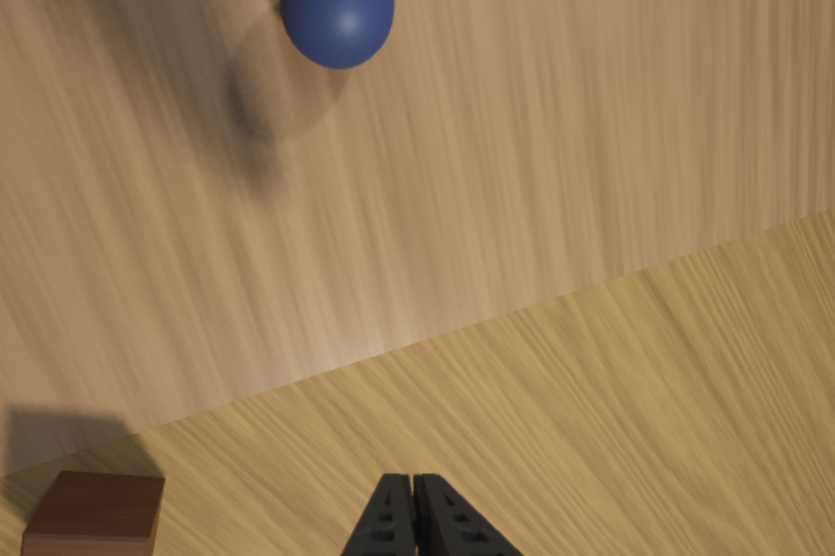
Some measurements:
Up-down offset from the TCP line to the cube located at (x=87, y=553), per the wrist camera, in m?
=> 0.034 meters down.
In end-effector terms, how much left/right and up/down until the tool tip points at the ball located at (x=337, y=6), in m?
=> 0.018 meters left, 0.119 meters up.
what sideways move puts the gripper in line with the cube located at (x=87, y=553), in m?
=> 0.094 meters left.
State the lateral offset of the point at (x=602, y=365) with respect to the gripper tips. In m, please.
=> 0.092 meters right.
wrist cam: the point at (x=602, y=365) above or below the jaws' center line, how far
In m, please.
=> 0.007 meters up.
